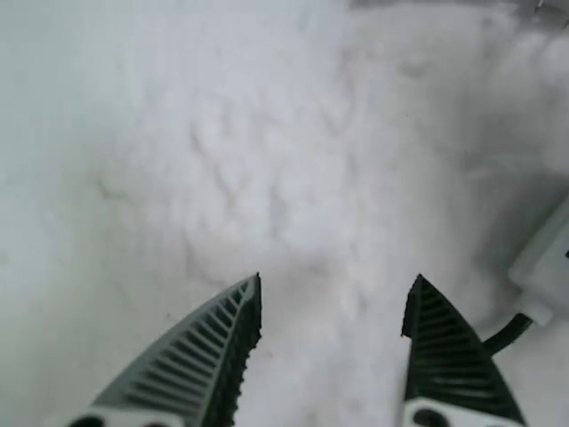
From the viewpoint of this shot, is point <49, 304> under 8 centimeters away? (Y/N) N.
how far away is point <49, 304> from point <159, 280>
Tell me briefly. Around 5.6 centimeters.
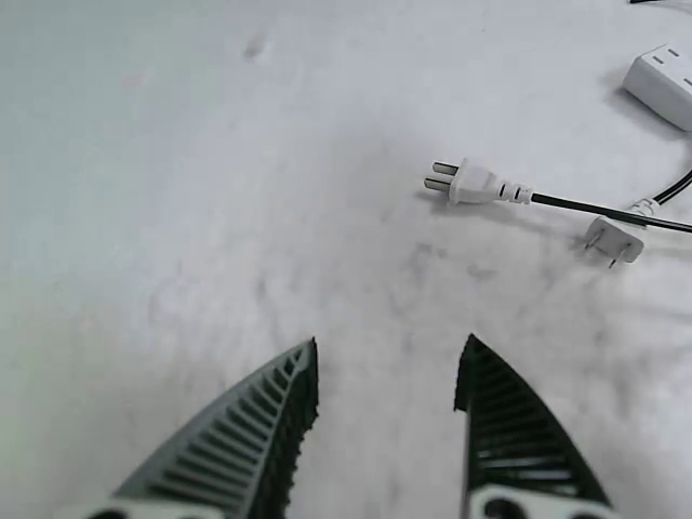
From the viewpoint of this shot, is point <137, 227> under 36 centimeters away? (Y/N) Y.
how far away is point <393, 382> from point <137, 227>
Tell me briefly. Around 15.5 centimeters.
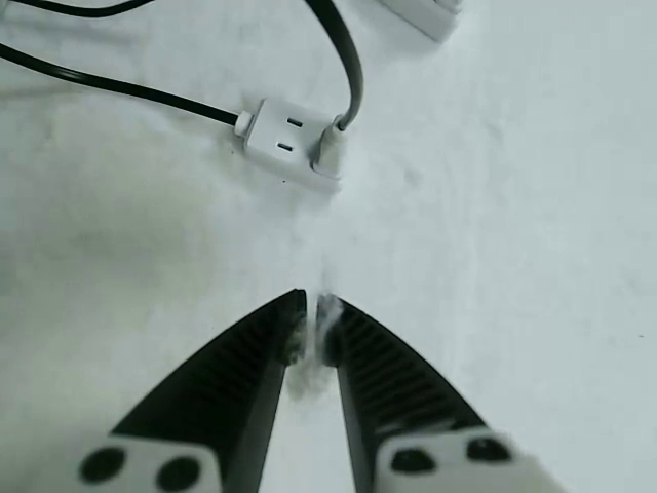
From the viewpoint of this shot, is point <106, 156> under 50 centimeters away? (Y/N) Y.
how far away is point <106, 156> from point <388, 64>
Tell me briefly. Around 14.2 centimeters.
